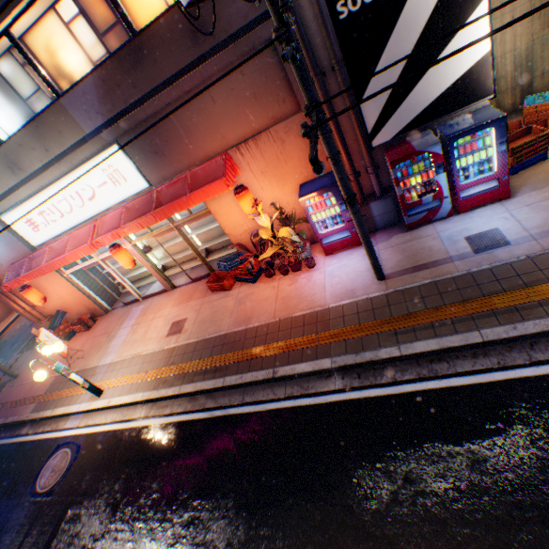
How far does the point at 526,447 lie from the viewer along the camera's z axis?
4182mm

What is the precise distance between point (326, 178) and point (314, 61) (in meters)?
2.62

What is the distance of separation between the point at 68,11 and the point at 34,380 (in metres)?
12.8

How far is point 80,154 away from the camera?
863cm

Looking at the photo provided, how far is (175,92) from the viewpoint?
23.9 ft

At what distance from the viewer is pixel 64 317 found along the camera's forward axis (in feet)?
43.9

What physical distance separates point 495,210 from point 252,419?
24.5 feet

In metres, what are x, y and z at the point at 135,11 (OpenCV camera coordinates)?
(-3.34, -6.33, 7.13)

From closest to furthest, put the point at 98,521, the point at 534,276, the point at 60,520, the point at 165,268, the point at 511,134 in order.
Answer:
the point at 534,276 < the point at 98,521 < the point at 60,520 < the point at 511,134 < the point at 165,268

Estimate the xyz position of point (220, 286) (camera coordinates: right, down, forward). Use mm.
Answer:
(-1821, 391, 10158)

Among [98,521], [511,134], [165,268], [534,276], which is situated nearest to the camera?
[534,276]

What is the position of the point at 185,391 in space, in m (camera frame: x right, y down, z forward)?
(-2.27, 2.99, 7.76)

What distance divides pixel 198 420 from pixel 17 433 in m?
8.01

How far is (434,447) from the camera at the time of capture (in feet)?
15.3

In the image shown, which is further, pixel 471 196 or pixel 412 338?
pixel 471 196

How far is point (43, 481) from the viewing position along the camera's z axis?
8.16 m

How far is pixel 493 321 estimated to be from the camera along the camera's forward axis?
538 cm

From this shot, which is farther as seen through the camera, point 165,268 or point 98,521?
point 165,268

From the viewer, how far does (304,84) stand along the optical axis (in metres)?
4.75

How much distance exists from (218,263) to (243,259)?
819mm

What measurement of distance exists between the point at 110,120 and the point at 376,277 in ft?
26.3

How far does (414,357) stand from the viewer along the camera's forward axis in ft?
18.9

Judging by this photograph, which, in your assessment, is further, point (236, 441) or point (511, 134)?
point (511, 134)
